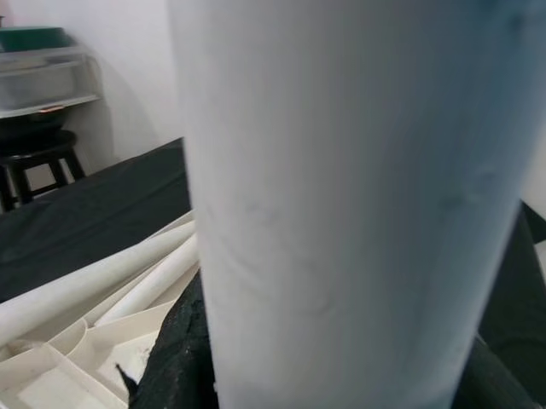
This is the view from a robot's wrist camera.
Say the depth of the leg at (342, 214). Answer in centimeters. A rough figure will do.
6 centimeters
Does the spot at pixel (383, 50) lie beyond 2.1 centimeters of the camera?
yes
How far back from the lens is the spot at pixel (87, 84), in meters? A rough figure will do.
0.92 meters
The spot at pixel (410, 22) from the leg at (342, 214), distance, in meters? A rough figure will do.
0.03 meters
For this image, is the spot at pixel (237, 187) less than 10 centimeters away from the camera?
yes
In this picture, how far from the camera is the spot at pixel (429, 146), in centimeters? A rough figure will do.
5 centimeters
